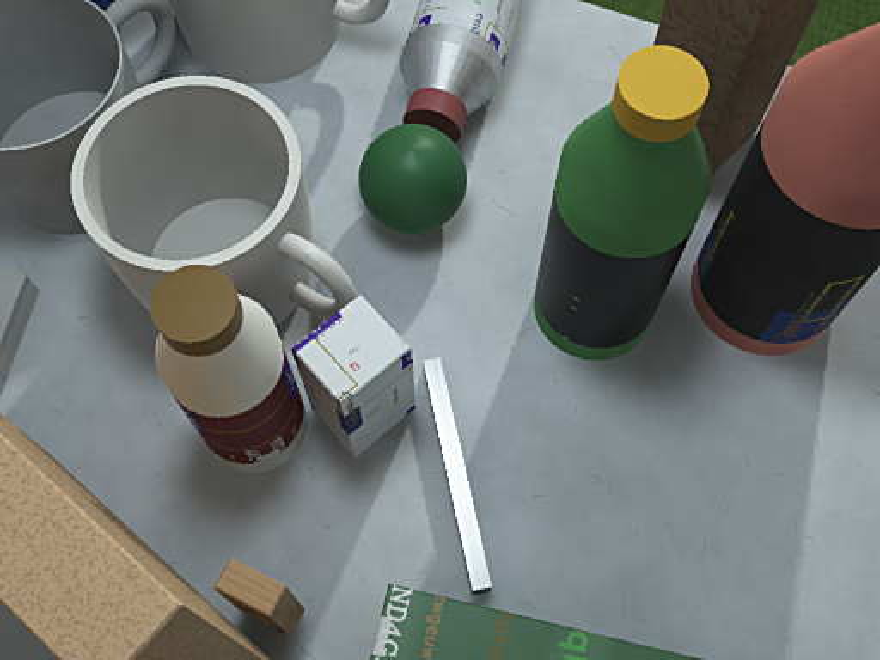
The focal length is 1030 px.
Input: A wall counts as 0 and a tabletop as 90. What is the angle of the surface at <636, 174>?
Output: about 24°
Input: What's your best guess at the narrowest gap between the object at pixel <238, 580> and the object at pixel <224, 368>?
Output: about 5.0 centimetres
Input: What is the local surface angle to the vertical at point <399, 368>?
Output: about 1°
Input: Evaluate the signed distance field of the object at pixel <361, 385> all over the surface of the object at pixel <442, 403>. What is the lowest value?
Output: about 0.7 centimetres
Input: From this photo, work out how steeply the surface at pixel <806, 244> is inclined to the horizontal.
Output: about 90°
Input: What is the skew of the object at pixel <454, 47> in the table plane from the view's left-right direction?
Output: about 75°
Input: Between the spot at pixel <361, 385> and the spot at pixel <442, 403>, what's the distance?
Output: about 7.0 centimetres
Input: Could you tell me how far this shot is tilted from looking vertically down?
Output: about 24°
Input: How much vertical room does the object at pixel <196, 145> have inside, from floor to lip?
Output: about 8.6 centimetres
